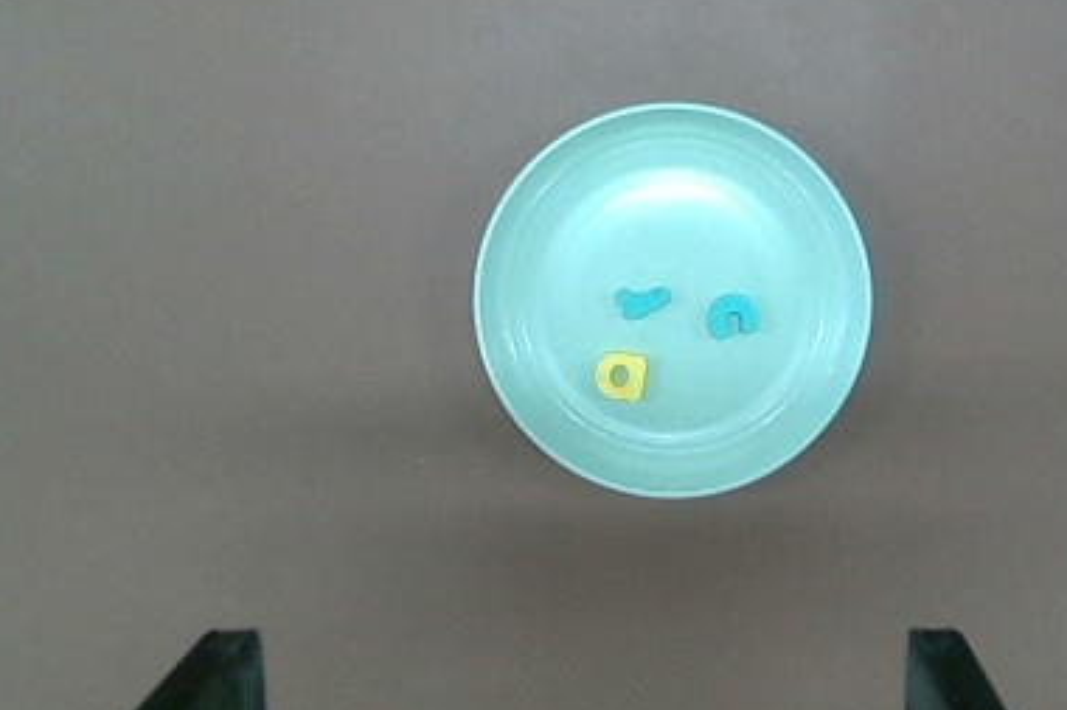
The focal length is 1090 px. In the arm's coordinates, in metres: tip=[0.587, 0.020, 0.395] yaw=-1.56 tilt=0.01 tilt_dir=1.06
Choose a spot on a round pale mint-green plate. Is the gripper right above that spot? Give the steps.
Round pale mint-green plate: pixel (689, 209)
Where the gripper would land: (648, 301)
Gap right in the image ~ 0.022 m
Gap up in the image ~ 0.047 m
Image right, in the arm's axes = (cos(yaw), sin(yaw)) = (cos(-1.56), sin(-1.56)) = (0.011, -1.000)
Image up, in the arm's axes = (-sin(yaw), cos(yaw)) = (1.000, 0.011)
Move = gap right * image right + gap up * image up = 0.022 * (0.011, -1.000) + 0.047 * (1.000, 0.011) = (0.047, -0.021) m
New position = tip + move = (0.587, 0.020) + (0.047, -0.021) = (0.634, -0.001) m
Length of the move = sqrt(0.047**2 + (-0.021)**2) = 0.051 m
Lined up (within 0.02 m)? 0.051 >= 0.02, so no
